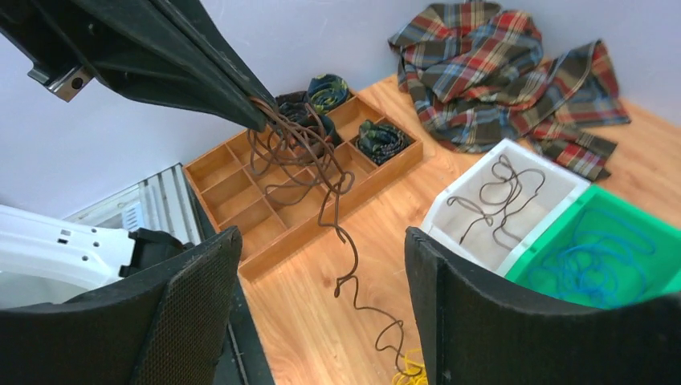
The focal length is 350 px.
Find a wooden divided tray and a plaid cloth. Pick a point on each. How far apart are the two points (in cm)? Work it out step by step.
Wooden divided tray: pixel (221, 192), depth ≈ 60.2 cm
Plaid cloth: pixel (492, 94), depth ≈ 60.0 cm
Offset across the image ≈ 50.4 cm
Depth offset = 60.2 − 60.0 = 0.2 cm
Distance = √(offset across the image² + depth offset²) = √(50.4² + 0.2²) = 50.4 cm
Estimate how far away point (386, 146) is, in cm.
54.4
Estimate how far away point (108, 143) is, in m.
0.617
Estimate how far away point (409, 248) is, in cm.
13.9
